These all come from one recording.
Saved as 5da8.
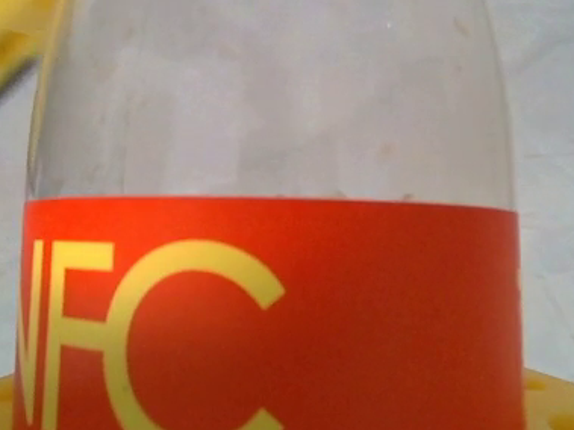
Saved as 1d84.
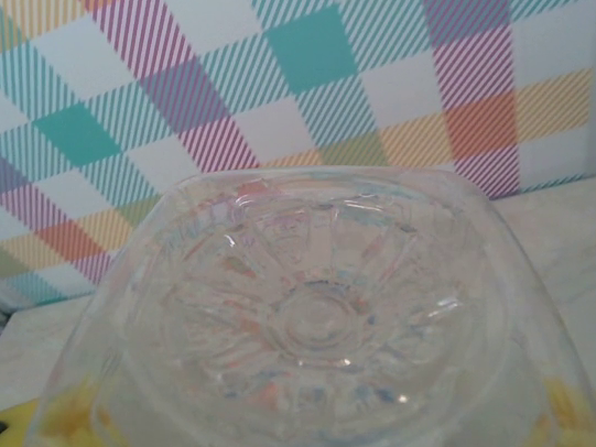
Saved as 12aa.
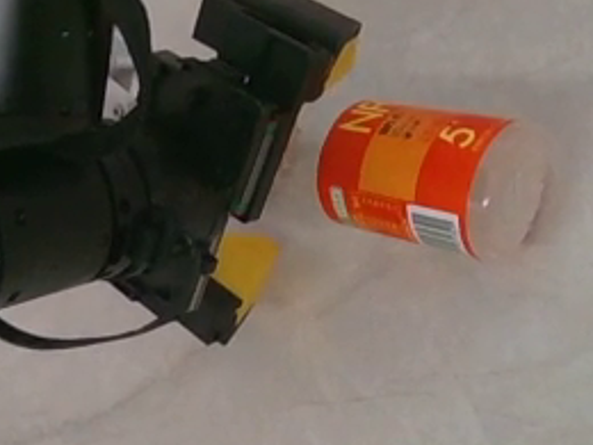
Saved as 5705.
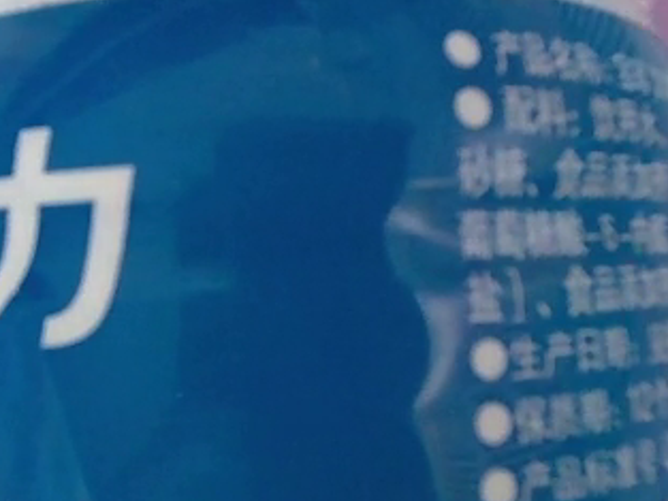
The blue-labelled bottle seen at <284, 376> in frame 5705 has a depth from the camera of 5.2 centimetres.
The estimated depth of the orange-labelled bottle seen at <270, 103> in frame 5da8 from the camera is 6.1 centimetres.
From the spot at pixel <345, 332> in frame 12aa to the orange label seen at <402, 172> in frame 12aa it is 8.8 centimetres.
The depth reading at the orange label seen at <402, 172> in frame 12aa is 39.1 centimetres.
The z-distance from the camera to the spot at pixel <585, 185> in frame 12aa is 42.2 centimetres.
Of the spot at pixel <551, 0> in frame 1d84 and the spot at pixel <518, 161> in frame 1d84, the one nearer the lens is the spot at pixel <551, 0> in frame 1d84.
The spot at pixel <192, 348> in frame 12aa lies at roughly 46.9 centimetres from the camera.
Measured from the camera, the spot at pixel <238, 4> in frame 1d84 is 46.4 centimetres away.
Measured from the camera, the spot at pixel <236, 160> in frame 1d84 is 62.2 centimetres away.
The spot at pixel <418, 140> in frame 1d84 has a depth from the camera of 58.5 centimetres.
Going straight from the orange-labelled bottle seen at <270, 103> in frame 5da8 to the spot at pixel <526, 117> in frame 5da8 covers 28.4 centimetres.
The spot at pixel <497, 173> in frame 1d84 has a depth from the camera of 61.9 centimetres.
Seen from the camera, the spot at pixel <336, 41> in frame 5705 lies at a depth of 5.6 centimetres.
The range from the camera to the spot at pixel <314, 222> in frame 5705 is 5.3 centimetres.
